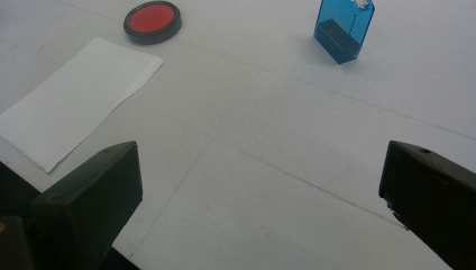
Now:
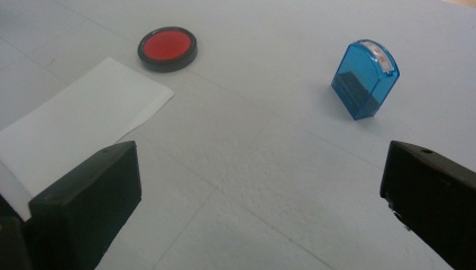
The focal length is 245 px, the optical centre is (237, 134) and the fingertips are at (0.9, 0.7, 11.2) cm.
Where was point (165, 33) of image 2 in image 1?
[149, 7]
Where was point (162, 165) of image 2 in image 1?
[158, 125]
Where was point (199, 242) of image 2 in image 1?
[201, 185]
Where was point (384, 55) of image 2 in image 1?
out of view
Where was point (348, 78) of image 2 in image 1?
[329, 25]
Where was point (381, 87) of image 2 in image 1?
[358, 23]
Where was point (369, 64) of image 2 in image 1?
[345, 4]
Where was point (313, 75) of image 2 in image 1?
[295, 29]
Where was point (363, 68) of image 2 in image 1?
[340, 9]
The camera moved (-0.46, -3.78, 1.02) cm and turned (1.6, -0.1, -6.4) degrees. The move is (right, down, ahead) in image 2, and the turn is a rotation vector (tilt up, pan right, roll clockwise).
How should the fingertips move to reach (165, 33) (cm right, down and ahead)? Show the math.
Match in image 1: (149, 7)
Lens distortion: small
With the camera's turn undone = (149, 7) rotated by (-1.6, 0.1, 6.4) degrees = (165, 7)
Parallax in y = 7 - 33 = -26 px
Pixels from centre = 7 - 134 = -127 px
Depth = (focal length * move down - pixels from centre * move ahead) / parallax = (245 * (-3.78) - (-127) * 1.02) / (-26) = (-926.1 - (-129.54)) / (-26) = -796.56 / (-26) = 30.6 cm
Right of the camera = (x - centre x) * depth / focal length = (165 - 237) * 30.6 / 245 = -9.0 cm
Down from the camera = (y - centre y) * depth / focal length = (33 - 134) * 30.6 / 245 = -12.6 cm
From the fingertips = (right, down, depth) - fingertips = (-9.0, -12.6, 30.6) - (0.9, 0.7, 11.2) = (-9.9, -13.3, 19.4) cm
Between the fingers? no
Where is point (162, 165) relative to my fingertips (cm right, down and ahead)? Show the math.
Match in image 1: (158, 125)
Lens distortion: small
With the camera's turn undone = (158, 125) rotated by (-1.6, 0.1, 6.4) degrees = (160, 123)
Parallax in y = 123 - 165 = -42 px
Pixels from centre = 123 - 134 = -11 px
Depth = (focal length * move down - pixels from centre * move ahead) / parallax = (245 * (-3.78) - (-11) * 1.02) / (-42) = (-926.1 - (-11.22)) / (-42) = -914.88 / (-42) = 21.8 cm
Right of the camera = (x - centre x) * depth / focal length = (162 - 237) * 21.8 / 245 = -6.7 cm
Down from the camera = (y - centre y) * depth / focal length = (165 - 134) * 21.8 / 245 = 2.8 cm
From the fingertips = (right, down, depth) - fingertips = (-6.7, 2.8, 21.8) - (0.9, 0.7, 11.2) = (-7.6, 2.1, 10.6) cm
Between the fingers? no
